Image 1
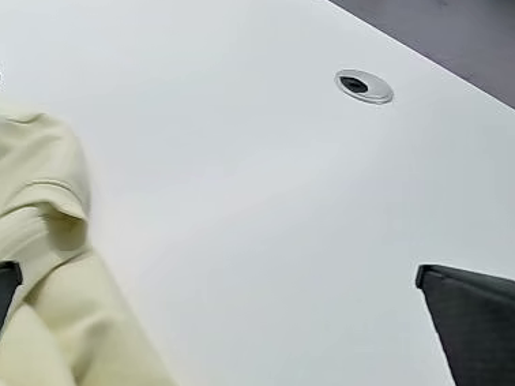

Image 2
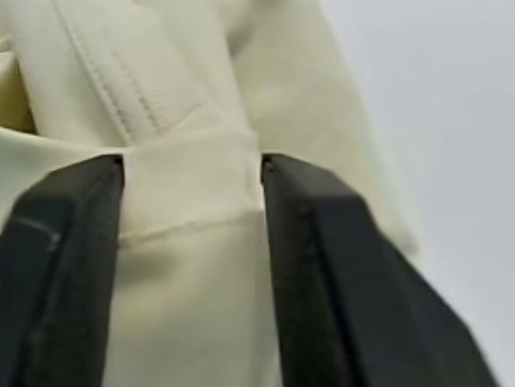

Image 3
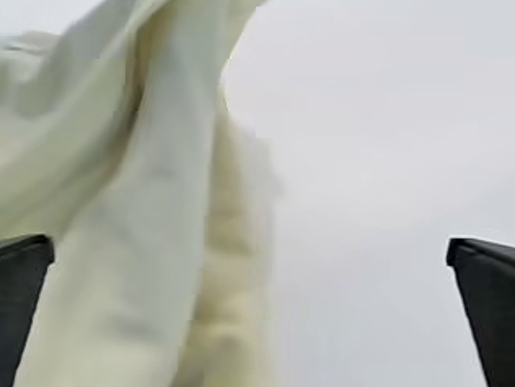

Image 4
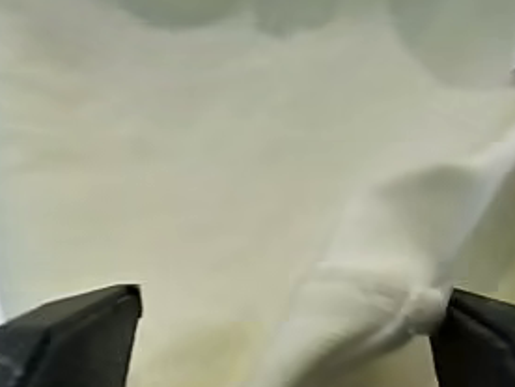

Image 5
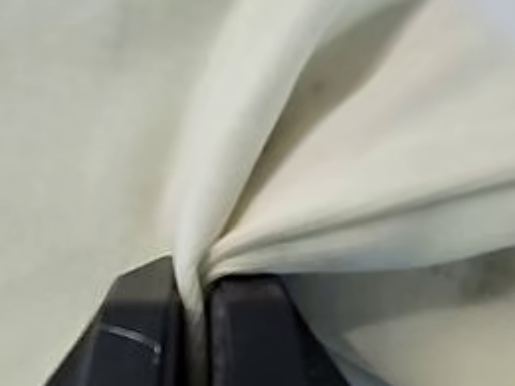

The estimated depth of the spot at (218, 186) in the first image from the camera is 10.5 inches.
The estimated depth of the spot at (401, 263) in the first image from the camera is 10.0 inches.
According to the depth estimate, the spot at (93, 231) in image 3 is 7.7 inches from the camera.
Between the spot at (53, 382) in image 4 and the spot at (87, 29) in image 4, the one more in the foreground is the spot at (53, 382) in image 4.
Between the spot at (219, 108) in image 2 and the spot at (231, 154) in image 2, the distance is 0.6 inches.
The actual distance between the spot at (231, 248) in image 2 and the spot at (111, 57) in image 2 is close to 2.0 inches.
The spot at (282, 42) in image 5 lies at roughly 3.9 inches from the camera.
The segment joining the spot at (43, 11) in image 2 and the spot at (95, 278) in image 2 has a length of 2.8 inches.
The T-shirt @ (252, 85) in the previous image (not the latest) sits 6.9 inches from the camera.
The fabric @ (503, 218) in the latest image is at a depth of 3.3 inches.
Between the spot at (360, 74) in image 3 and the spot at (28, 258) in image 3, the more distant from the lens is the spot at (360, 74) in image 3.
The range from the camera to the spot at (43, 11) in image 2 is 4.5 inches.
